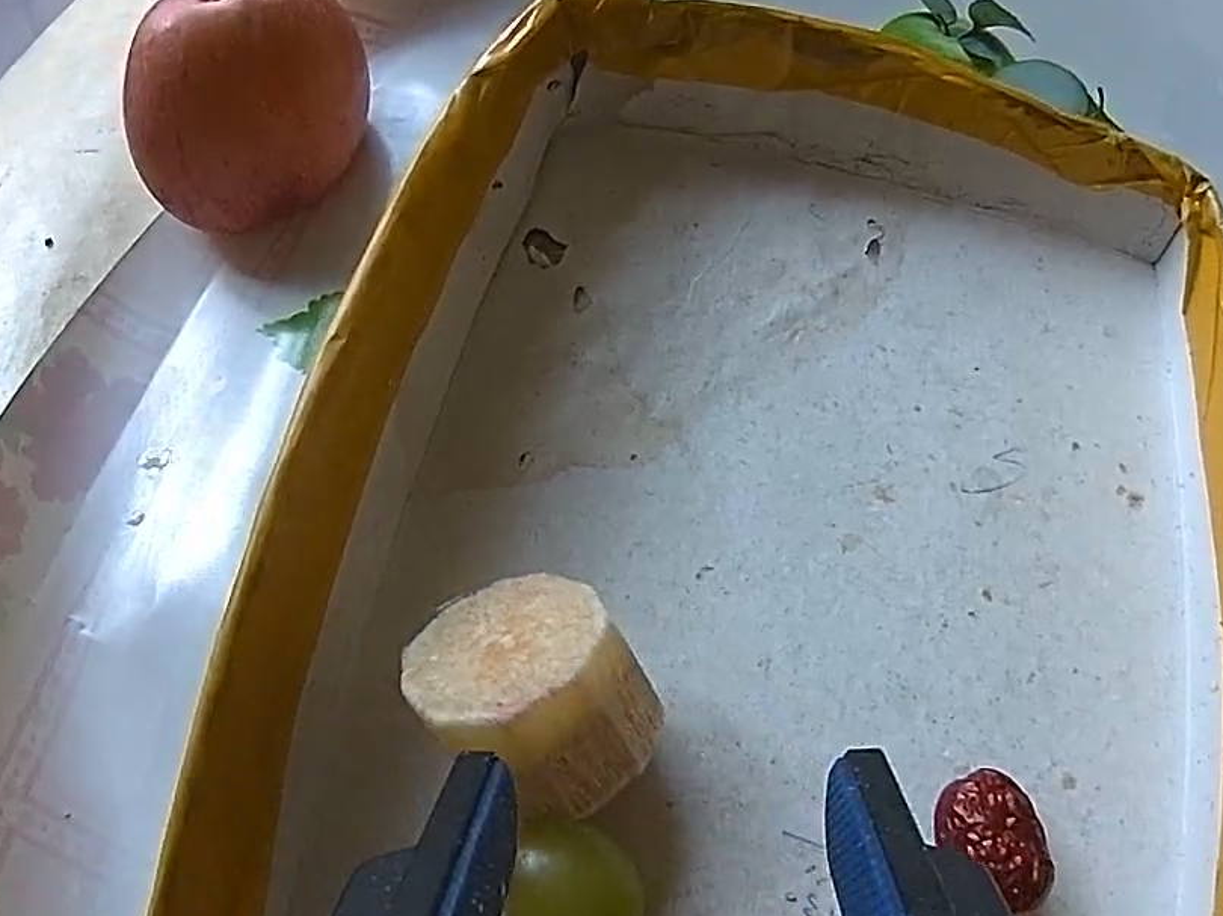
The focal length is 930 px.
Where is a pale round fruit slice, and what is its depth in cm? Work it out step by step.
Location: (526, 673)
Edge pixels: (461, 598), (616, 791)
Apparent span = √((616 − 461)² + (791 − 598)²) = 248 px
Physical span ≈ 4.2 cm
Distance from the camera = focal length × physical span / apparent span = 930 × 4.2 / 248 = 15.8 cm
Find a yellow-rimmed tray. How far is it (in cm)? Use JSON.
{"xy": [868, 365], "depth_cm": 21.9}
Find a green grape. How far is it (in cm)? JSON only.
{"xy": [576, 898], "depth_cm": 14.7}
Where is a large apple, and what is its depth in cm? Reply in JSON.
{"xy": [248, 73], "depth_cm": 18.8}
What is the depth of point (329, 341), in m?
0.15
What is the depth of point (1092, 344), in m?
0.23
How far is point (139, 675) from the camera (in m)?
0.18
